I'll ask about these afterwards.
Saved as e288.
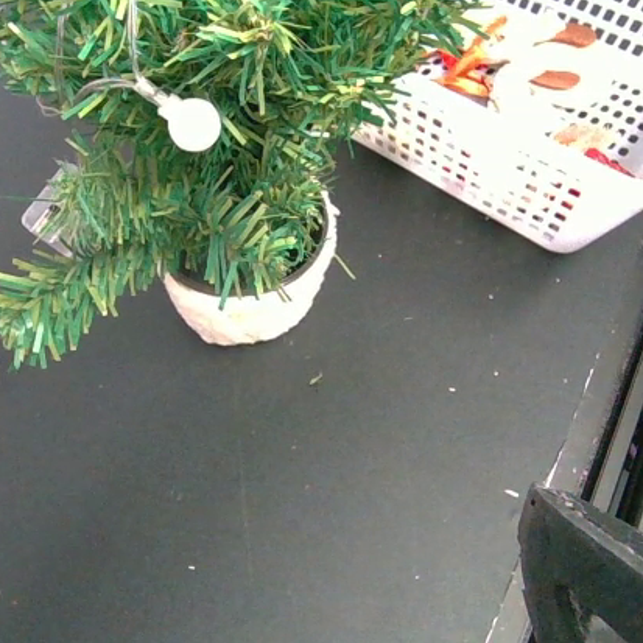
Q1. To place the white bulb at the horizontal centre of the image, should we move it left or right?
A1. Right

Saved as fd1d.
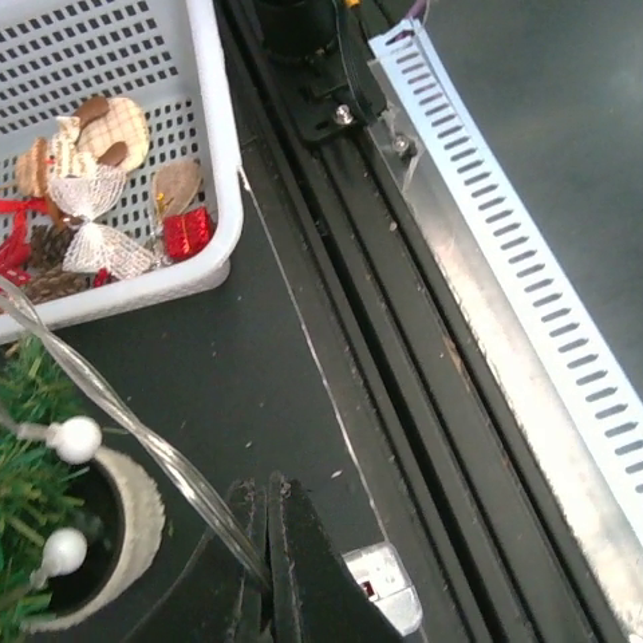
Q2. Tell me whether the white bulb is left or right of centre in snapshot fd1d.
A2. Left

